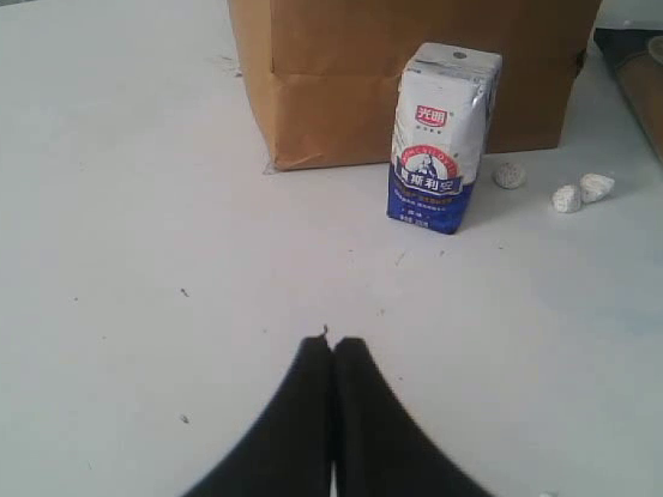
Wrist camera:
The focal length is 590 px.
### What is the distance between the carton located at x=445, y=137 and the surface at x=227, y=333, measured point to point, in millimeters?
~155 millimeters

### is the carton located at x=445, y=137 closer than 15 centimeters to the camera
nope

